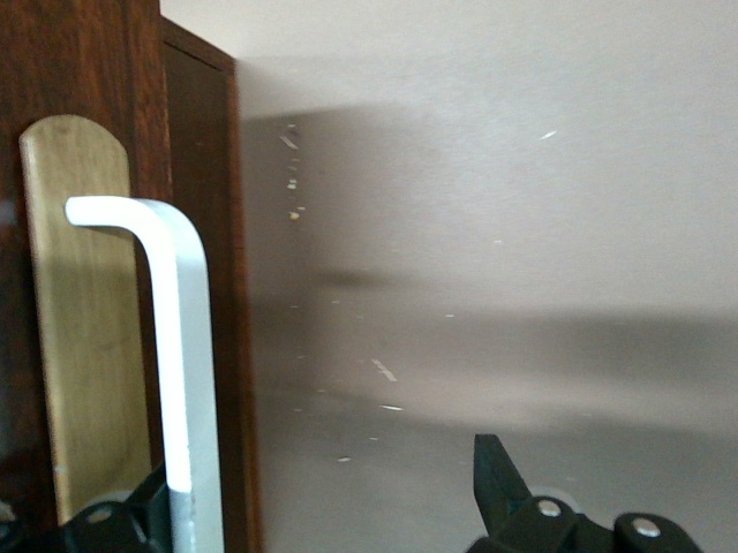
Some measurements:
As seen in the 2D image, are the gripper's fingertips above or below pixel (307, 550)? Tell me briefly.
The gripper's fingertips appear above pixel (307, 550) in the 2D image.

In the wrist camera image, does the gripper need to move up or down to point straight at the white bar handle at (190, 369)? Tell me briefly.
Move up in the image.

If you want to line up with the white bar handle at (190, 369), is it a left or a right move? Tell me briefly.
Left.

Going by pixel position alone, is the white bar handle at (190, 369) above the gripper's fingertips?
Yes.

